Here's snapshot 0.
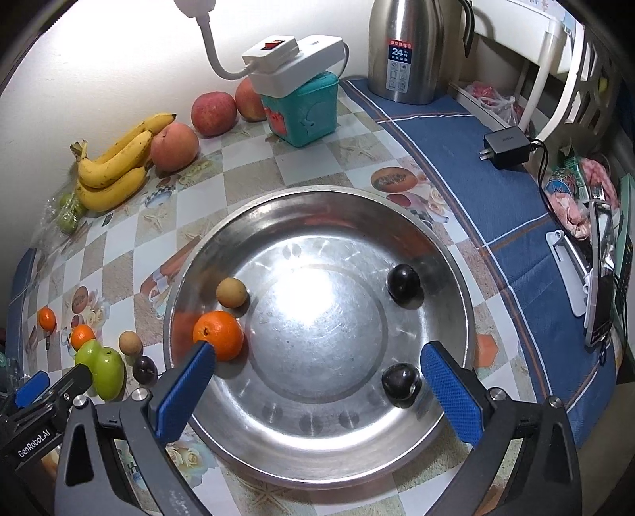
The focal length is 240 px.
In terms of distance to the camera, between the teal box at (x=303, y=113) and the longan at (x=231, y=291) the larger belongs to the teal box.
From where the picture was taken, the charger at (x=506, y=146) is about 0.21 meters away.
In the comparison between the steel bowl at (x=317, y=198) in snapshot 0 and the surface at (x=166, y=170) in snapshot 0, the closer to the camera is the steel bowl at (x=317, y=198) in snapshot 0.
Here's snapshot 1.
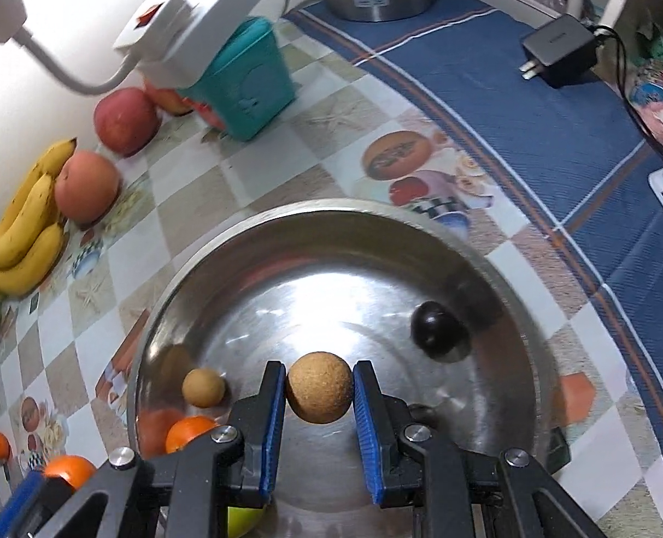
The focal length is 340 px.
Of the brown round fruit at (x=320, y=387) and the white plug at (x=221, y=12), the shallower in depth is the brown round fruit.
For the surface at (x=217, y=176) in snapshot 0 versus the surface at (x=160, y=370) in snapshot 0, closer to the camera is the surface at (x=160, y=370) in snapshot 0.
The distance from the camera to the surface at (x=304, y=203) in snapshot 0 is 0.21 meters.
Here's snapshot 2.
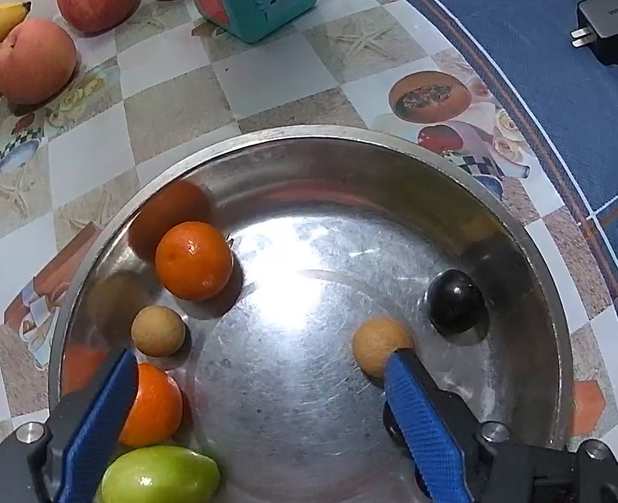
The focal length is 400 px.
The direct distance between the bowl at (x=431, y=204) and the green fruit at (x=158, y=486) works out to 0.17 meters.
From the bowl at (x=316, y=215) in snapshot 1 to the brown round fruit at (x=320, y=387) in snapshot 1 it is 0.10 meters.
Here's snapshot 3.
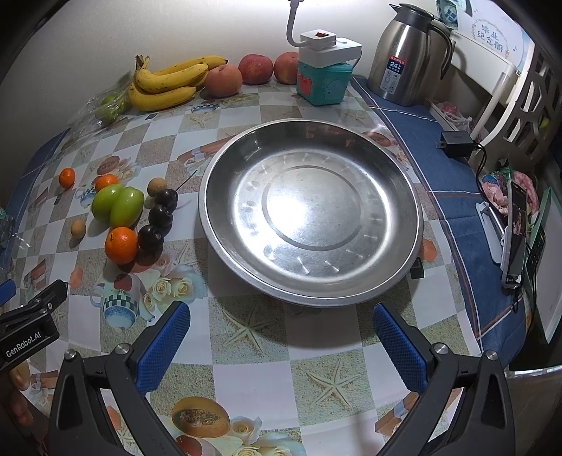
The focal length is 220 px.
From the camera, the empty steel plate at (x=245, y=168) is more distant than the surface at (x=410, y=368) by 0.18 meters.
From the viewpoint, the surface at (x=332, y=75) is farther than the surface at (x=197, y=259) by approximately 0.07 meters.
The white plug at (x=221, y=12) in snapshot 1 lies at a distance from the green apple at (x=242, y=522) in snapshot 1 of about 0.31 meters.
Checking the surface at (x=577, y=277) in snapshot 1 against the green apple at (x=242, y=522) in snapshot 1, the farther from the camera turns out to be the surface at (x=577, y=277) in snapshot 1.
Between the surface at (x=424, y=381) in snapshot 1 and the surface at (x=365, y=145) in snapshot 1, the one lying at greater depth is the surface at (x=365, y=145) in snapshot 1.
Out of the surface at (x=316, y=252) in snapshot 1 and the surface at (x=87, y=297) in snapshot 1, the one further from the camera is the surface at (x=87, y=297) in snapshot 1.
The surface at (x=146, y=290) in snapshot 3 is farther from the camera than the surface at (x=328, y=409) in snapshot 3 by 0.04 meters.
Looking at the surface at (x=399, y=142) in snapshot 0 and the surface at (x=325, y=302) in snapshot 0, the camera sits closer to the surface at (x=325, y=302) in snapshot 0.
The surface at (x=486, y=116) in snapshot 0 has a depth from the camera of 0.31 meters.
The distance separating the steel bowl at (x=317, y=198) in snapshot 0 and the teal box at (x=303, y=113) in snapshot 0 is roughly 0.12 meters.
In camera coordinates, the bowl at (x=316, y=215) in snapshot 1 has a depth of 0.18 meters.
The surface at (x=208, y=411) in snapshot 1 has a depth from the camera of 0.19 meters.
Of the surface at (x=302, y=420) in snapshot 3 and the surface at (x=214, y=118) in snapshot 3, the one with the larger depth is the surface at (x=214, y=118) in snapshot 3.
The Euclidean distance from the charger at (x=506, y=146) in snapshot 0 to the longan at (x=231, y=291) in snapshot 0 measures 0.37 meters.
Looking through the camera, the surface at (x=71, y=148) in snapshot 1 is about 0.27 meters away.
